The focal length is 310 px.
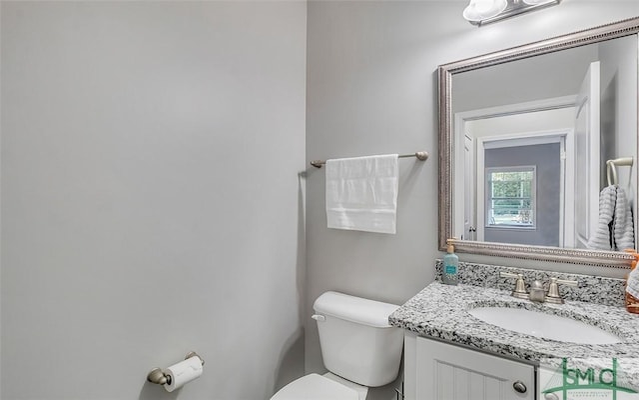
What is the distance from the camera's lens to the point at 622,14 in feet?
3.55

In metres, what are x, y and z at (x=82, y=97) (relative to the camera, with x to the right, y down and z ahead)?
(-0.72, -0.31, 0.94)

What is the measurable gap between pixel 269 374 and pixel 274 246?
67 centimetres

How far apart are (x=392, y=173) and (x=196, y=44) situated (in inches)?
40.0

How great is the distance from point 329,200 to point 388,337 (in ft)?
2.40

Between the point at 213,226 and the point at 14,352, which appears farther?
the point at 213,226

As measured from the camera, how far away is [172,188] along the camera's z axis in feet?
3.88

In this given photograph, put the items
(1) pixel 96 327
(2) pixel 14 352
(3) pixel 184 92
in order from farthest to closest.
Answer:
(3) pixel 184 92 → (1) pixel 96 327 → (2) pixel 14 352

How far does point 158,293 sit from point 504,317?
1.26 m

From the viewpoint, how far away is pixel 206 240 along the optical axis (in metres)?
1.31

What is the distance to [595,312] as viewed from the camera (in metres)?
1.02

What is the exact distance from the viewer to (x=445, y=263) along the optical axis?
135 centimetres

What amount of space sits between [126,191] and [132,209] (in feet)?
0.21

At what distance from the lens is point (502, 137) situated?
1.32 metres

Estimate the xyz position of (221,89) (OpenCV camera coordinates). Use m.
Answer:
(-0.43, -0.48, 1.36)

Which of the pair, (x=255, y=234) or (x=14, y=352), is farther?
(x=255, y=234)

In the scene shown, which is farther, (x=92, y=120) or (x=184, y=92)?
(x=184, y=92)

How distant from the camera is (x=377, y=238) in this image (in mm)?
1618

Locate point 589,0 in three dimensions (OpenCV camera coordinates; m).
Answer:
(0.98, -0.72, 1.13)

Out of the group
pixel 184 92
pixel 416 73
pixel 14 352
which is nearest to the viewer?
pixel 14 352

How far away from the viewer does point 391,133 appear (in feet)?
5.16

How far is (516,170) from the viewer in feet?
4.20

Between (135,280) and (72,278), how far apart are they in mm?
184
